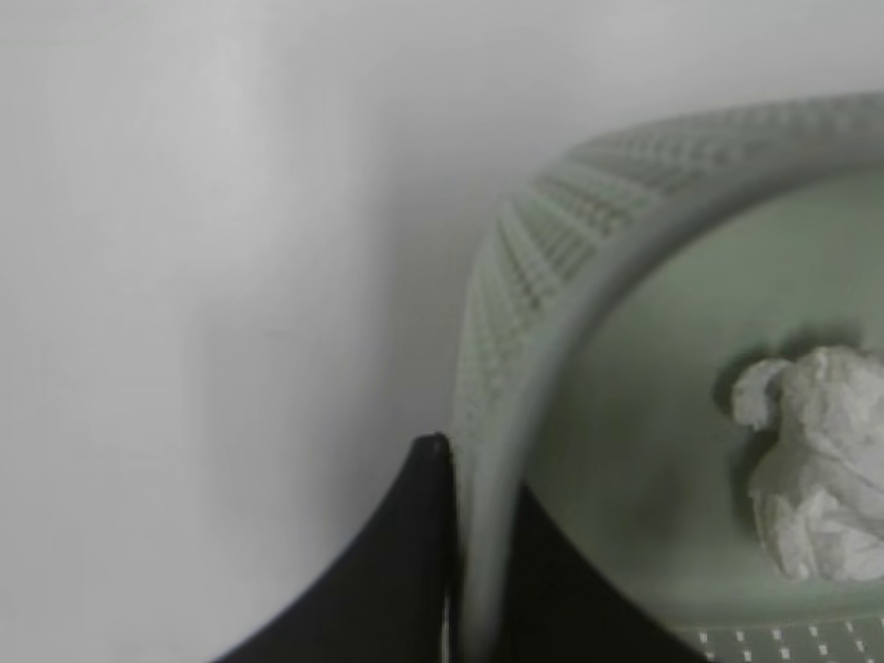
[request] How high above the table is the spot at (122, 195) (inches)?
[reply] 0.0
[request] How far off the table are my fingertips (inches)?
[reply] 3.3
